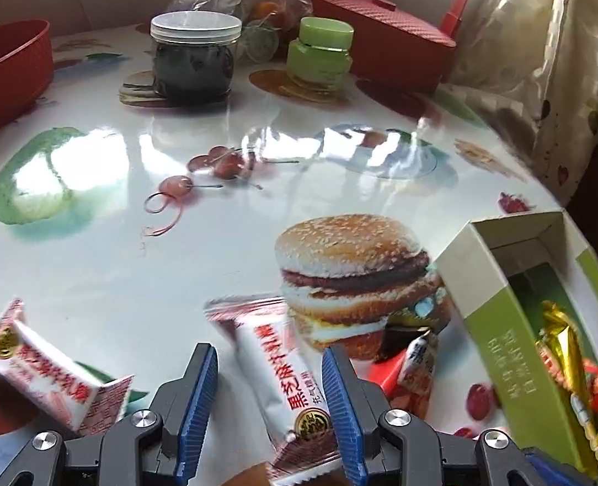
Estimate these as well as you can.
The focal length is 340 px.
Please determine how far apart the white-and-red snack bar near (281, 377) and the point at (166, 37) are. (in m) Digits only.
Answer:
0.231
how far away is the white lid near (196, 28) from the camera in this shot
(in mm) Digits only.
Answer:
200
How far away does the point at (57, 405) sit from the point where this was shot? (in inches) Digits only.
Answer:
3.2
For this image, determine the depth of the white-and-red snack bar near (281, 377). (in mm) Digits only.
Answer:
111
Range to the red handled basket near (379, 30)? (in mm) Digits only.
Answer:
306
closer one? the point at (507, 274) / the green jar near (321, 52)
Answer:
point at (507, 274)
